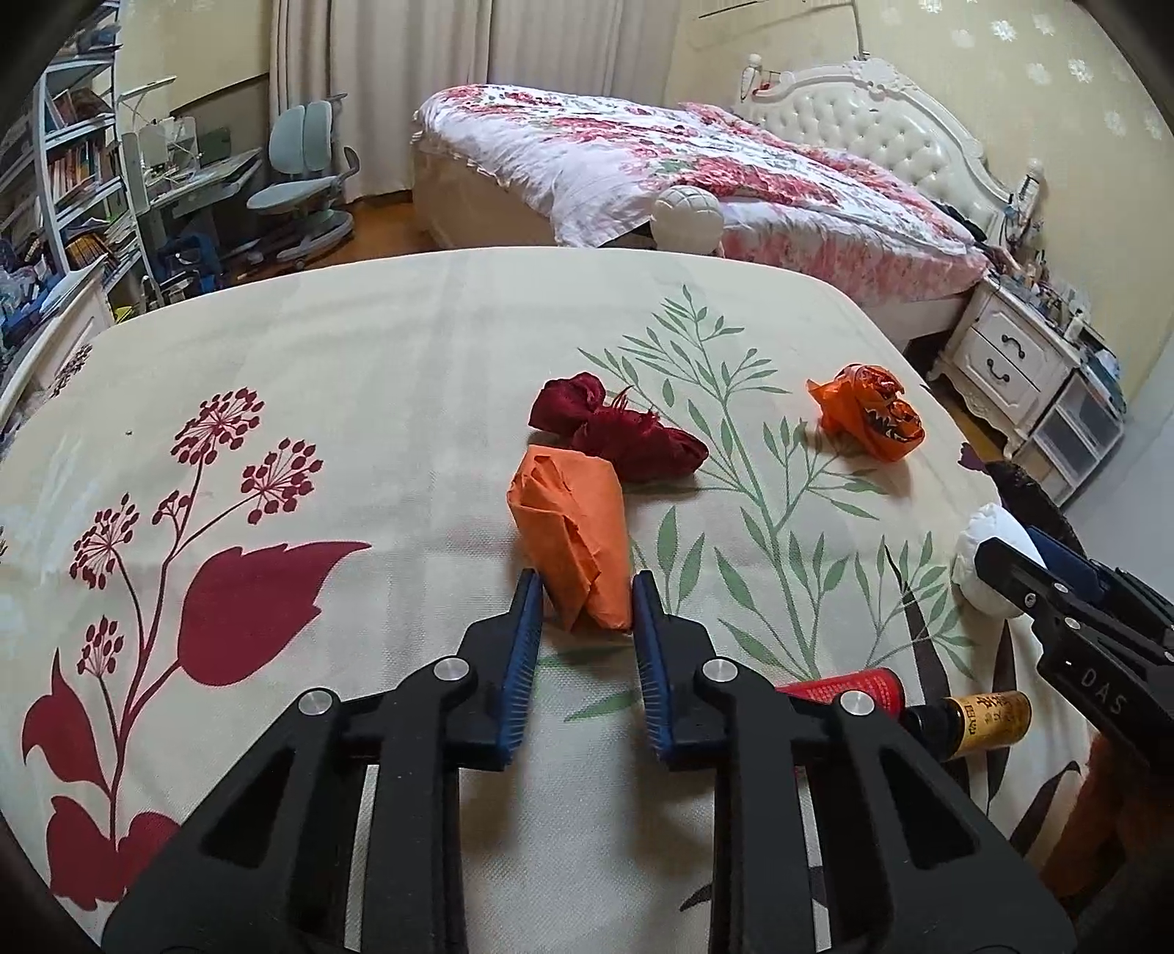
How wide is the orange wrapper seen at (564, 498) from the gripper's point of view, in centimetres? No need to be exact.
Somewhere near 3 cm.
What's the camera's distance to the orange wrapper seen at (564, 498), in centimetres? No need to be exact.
It's roughly 12 cm from the lens.
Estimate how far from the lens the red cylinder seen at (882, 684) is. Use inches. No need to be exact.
About 4 in.
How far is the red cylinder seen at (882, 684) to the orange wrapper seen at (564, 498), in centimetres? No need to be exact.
Roughly 11 cm.
